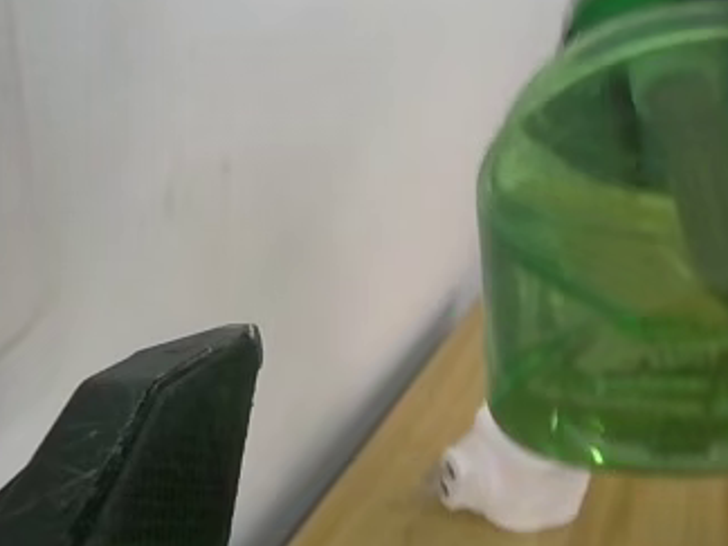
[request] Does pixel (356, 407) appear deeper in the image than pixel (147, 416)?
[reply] Yes.
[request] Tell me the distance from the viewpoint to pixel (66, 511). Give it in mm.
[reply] 67 mm.
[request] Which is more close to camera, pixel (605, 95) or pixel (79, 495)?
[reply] Pixel (79, 495).
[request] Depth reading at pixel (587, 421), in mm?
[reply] 87 mm.
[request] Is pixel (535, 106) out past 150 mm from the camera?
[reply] No.
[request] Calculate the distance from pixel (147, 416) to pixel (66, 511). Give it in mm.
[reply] 11 mm.
